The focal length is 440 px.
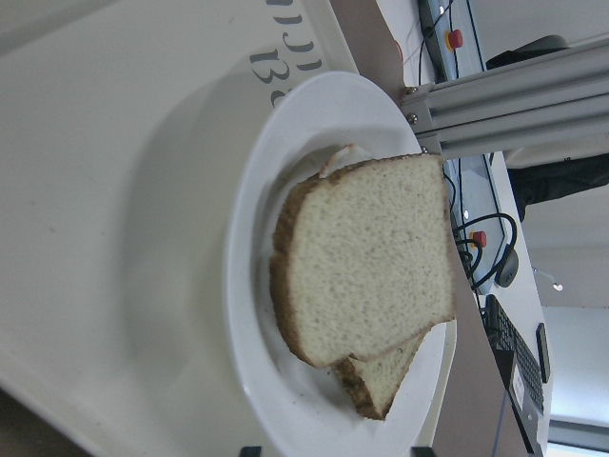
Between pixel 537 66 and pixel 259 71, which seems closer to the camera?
pixel 259 71

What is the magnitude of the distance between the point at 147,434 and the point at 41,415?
4.2 centimetres

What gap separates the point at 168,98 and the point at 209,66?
31 millimetres

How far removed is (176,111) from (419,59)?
571 mm

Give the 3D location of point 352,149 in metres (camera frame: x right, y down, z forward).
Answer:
(0.030, -0.051, 0.277)

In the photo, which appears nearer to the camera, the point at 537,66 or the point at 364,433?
the point at 364,433

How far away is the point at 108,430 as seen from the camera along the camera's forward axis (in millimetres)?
154

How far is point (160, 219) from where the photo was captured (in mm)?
176

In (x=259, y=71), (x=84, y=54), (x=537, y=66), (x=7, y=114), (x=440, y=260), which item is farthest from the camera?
(x=537, y=66)

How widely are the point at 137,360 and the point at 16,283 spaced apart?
51mm

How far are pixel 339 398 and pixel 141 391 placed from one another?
0.413 feet

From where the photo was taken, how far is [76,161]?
0.496ft

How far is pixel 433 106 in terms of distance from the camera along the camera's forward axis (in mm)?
370

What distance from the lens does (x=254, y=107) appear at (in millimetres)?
224

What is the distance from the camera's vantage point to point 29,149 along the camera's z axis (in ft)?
0.459

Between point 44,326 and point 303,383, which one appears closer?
point 44,326

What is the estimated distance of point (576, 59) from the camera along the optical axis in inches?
12.35

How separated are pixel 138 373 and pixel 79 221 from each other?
60 mm

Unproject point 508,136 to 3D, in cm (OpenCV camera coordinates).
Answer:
(16.7, -7.7, 36.1)

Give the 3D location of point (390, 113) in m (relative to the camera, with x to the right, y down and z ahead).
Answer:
(0.060, -0.082, 0.310)

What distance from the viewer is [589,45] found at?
1.019 ft

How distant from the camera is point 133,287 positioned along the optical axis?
6.52 inches

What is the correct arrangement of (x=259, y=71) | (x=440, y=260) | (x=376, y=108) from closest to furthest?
(x=259, y=71), (x=440, y=260), (x=376, y=108)
